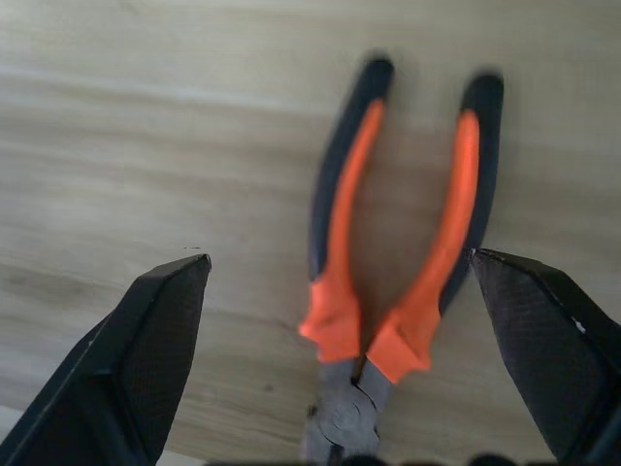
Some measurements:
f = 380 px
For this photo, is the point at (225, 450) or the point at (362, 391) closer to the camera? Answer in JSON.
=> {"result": "point at (362, 391)"}
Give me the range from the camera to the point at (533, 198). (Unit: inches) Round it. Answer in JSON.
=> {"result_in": 5}
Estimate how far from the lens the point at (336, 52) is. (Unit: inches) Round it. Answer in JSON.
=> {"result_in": 6}
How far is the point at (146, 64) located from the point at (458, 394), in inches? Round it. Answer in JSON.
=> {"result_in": 7}
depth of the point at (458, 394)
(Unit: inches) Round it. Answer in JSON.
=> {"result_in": 5}
